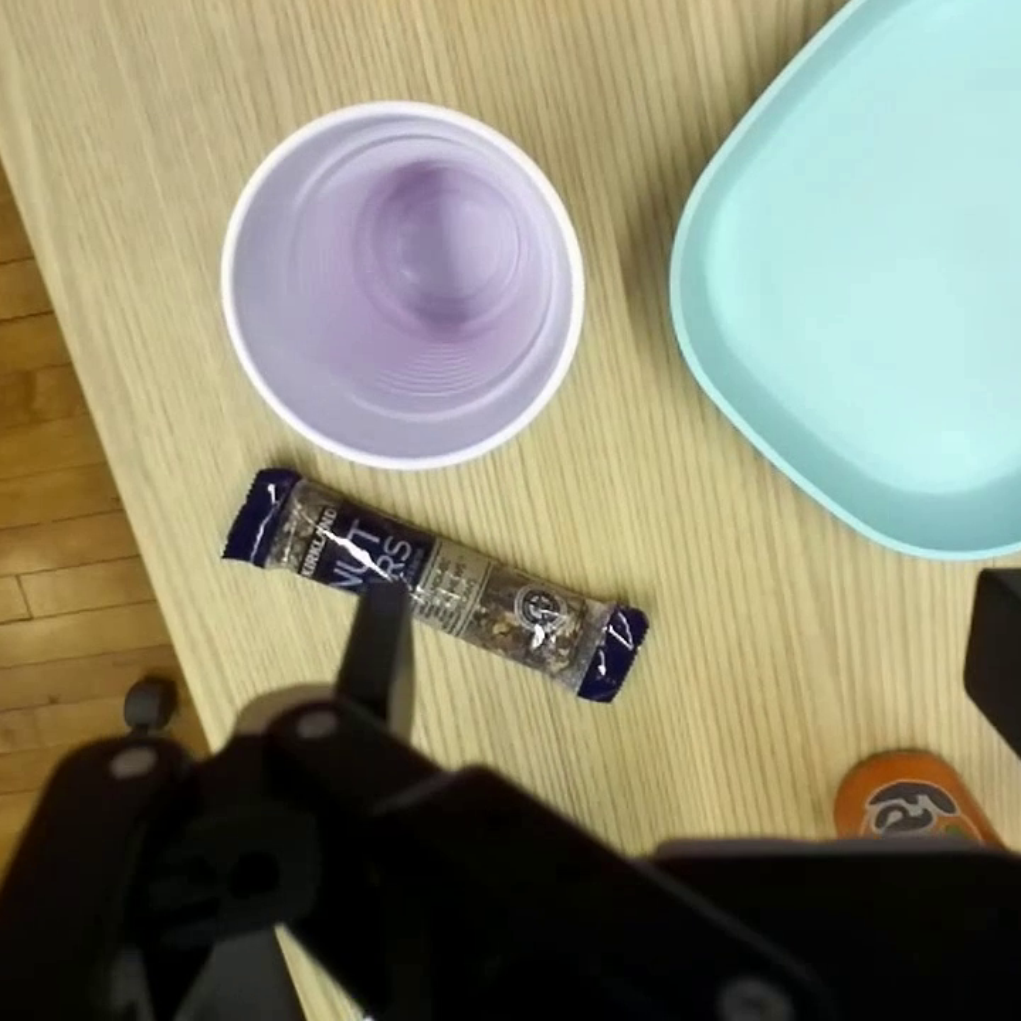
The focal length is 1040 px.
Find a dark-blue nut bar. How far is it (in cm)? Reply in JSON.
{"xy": [502, 611], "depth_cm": 40.4}
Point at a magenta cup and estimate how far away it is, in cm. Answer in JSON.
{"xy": [403, 285], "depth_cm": 38.3}
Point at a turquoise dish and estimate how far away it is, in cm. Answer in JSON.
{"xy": [970, 255], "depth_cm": 37.0}
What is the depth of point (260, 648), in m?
0.44
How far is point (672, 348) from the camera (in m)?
0.39
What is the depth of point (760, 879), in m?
0.09
